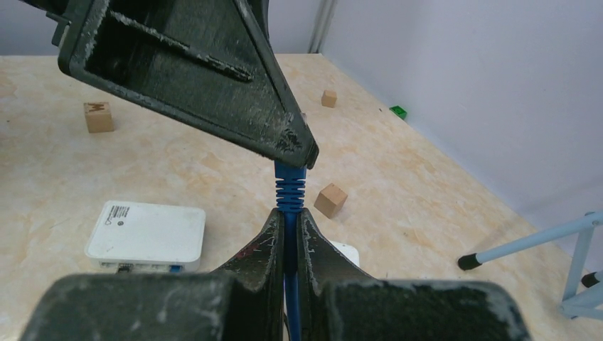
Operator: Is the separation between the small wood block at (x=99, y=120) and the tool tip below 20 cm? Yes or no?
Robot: no
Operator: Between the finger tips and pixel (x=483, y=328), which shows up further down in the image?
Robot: pixel (x=483, y=328)
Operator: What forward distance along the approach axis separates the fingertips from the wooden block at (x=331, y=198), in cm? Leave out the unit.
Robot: 15.7
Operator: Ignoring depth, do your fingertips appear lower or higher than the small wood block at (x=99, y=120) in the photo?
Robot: lower
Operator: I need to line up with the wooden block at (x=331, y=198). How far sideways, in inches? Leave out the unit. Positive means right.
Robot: +1.7
